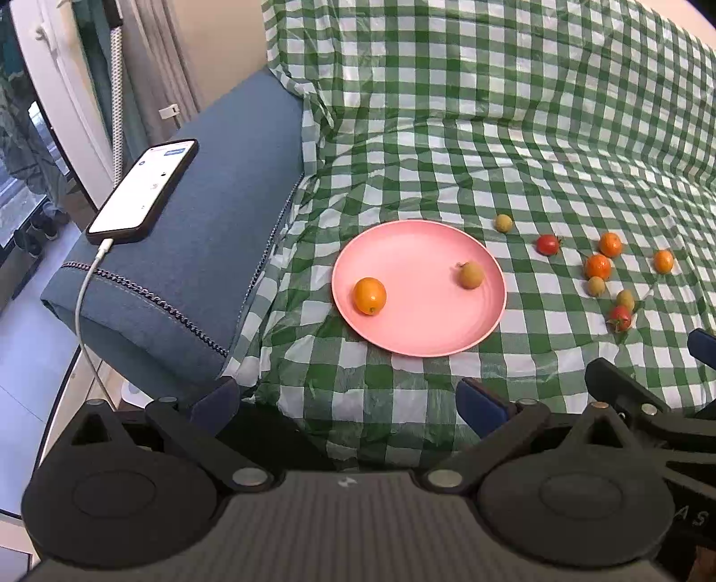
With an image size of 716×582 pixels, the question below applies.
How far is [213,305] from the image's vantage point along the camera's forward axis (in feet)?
0.960

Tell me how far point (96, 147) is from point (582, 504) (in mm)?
1203

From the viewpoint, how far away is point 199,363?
268 mm

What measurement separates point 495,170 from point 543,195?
3.79 inches

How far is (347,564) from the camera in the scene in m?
0.038

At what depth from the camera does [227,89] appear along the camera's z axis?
853 millimetres

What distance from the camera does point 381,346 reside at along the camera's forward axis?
1.060 ft

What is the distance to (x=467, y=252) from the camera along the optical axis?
15.91 inches

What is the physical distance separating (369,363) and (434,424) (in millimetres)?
87

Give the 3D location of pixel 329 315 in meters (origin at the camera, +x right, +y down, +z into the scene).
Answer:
(-0.021, 0.017, 0.360)

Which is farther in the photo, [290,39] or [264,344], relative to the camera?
[290,39]

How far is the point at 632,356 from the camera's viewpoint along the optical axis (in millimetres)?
294

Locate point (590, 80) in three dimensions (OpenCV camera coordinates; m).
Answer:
(0.540, -0.491, 0.470)

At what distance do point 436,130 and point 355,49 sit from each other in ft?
0.784

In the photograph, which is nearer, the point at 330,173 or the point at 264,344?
the point at 264,344

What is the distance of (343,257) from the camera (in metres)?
0.400

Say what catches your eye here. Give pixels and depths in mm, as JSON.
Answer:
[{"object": "blue sofa armrest", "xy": [201, 251], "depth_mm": 288}, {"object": "tan fruit", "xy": [470, 275], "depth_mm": 376}, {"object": "orange fruit", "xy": [369, 295], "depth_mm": 356}, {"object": "red tomato", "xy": [548, 244], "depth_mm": 403}, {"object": "pink plate", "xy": [420, 322], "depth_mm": 361}, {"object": "phone", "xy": [143, 190], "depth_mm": 275}]

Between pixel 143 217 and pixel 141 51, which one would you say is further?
pixel 141 51
